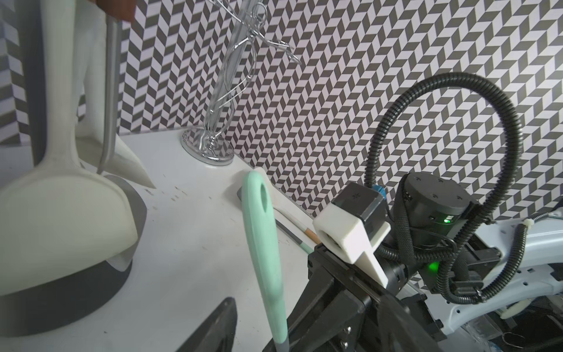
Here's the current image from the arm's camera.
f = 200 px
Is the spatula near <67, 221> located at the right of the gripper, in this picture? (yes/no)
no
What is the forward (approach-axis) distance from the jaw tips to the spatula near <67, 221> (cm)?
approx. 7.8 cm
